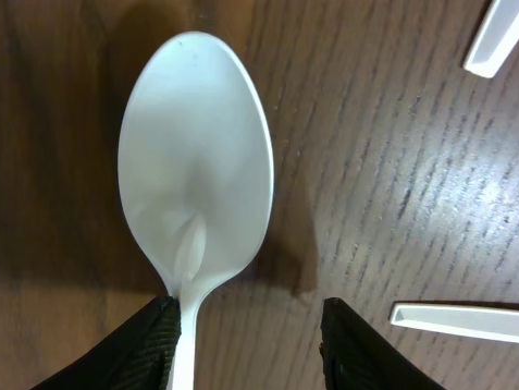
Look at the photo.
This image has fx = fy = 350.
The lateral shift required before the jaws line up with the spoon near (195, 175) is 0.013 meters to the left.
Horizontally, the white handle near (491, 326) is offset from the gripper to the right.
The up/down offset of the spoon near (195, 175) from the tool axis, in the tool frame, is 0.039 meters up.
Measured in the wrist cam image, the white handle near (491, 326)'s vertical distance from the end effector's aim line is 0.011 meters down.
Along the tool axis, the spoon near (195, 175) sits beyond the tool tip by 0.011 meters.
